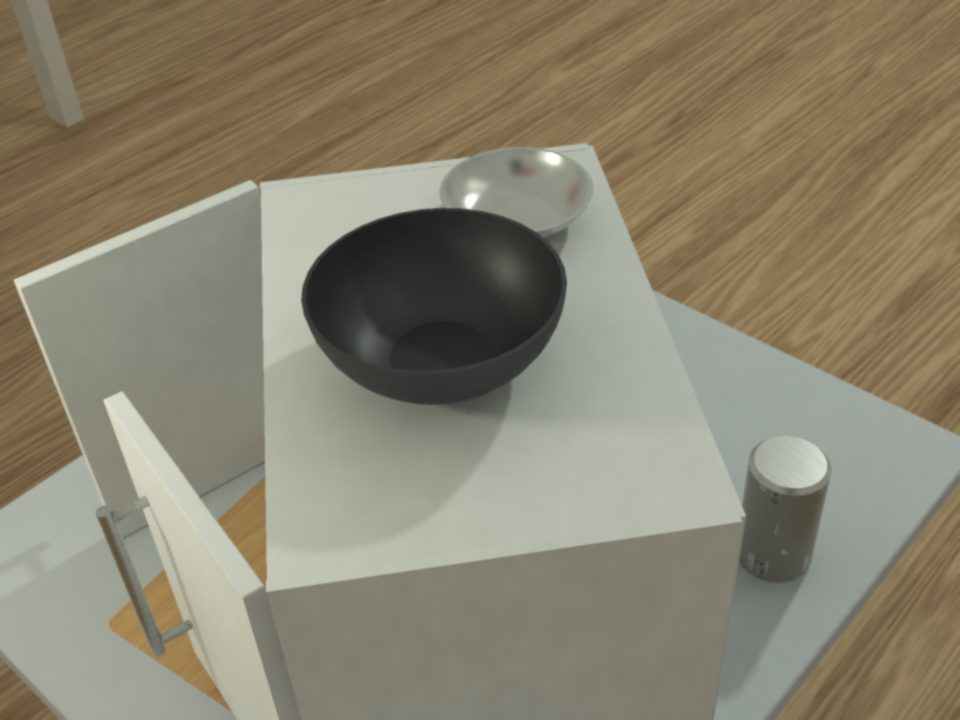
Query: Where along the depth axis is point (709, 90), counting from the camera?
Result: Around 283.3 centimetres.
Query: What distance is the can at (783, 507) from the camera at?
Result: Around 95.3 centimetres.
Query: In this picture, how far from the camera is point (565, 235)?
Result: Around 90.8 centimetres.
Query: Tell me the distance from the viewpoint to the bowl at (435, 303).
Result: Around 84.0 centimetres.
